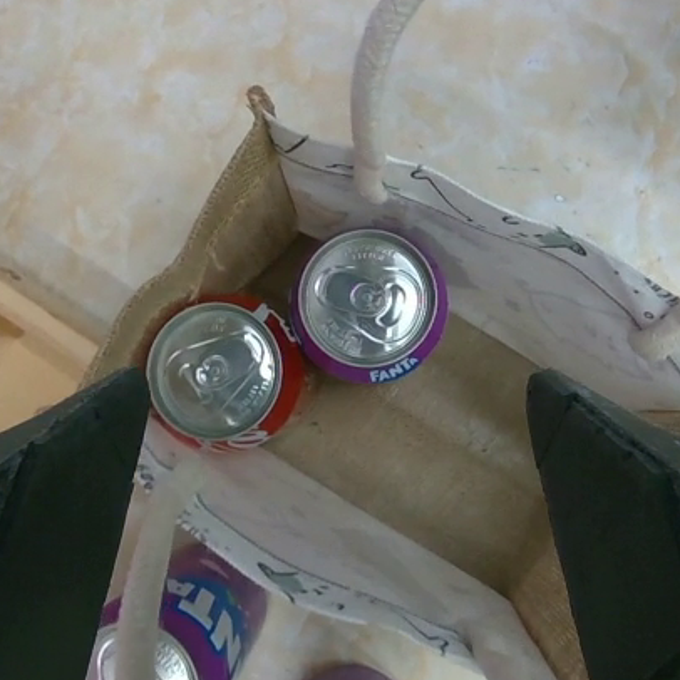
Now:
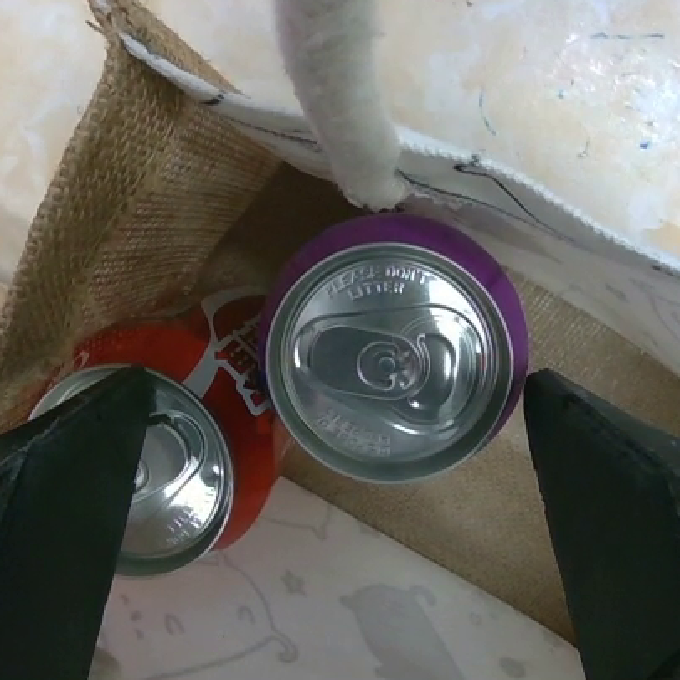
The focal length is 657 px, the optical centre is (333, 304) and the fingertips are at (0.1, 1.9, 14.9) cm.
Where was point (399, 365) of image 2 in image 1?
[374, 298]
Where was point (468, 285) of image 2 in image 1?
[417, 260]
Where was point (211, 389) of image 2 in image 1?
[267, 321]
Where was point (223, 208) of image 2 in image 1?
[267, 246]
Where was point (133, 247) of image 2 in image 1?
[230, 240]
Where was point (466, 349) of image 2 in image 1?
[412, 296]
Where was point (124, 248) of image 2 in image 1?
[228, 239]
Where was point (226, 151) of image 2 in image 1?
[280, 199]
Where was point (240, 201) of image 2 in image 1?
[275, 247]
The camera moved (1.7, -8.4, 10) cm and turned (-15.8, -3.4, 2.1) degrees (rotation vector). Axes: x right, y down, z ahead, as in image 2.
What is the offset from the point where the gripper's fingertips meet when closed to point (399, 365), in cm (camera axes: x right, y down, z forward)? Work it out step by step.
Same point in image 1: (374, 298)
Lens distortion: small
With the camera's turn undone = (374, 298) rotated by (15.8, 3.4, -2.1) degrees = (412, 109)
Disparity in y = 109 - 365 = -256 px
Pixels from centre = 109 - 304 = -195 px
Depth = (focal length * move down - pixels from centre * move ahead) / disparity = (657 * (-8.4) - (-195) * 10) / (-256) = (-5518.8 - (-1950)) / (-256) = -3568.8 / (-256) = 13.9 cm
Right of the camera = (x - centre x) * depth / focal length = (399 - 333) * 13.9 / 657 = 1.4 cm
Down from the camera = (y - centre y) * depth / focal length = (365 - 304) * 13.9 / 657 = 1.3 cm
From the fingertips = (right, down, depth) - fingertips = (1.4, 1.3, 13.9) - (0.1, 1.9, 14.9) = (1.3, -0.6, -1.0) cm
Between the fingers? maybe
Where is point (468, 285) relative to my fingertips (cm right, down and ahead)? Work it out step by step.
Same point in image 1: (417, 260)
Lens distortion: small
With the camera's turn undone = (417, 260) rotated by (15.8, 3.4, -2.1) degrees = (458, 64)
Disparity in y = 64 - 285 = -221 px
Pixels from centre = 64 - 304 = -240 px
Depth = (focal length * move down - pixels from centre * move ahead) / disparity = (657 * (-8.4) - (-240) * 10) / (-221) = (-5518.8 - (-2400)) / (-221) = -3118.8 / (-221) = 14.1 cm
Right of the camera = (x - centre x) * depth / focal length = (468 - 333) * 14.1 / 657 = 2.9 cm
Down from the camera = (y - centre y) * depth / focal length = (285 - 304) * 14.1 / 657 = -0.4 cm
From the fingertips = (right, down, depth) - fingertips = (2.9, -0.4, 14.1) - (0.1, 1.9, 14.9) = (2.8, -2.3, -0.8) cm
Between the fingers? no
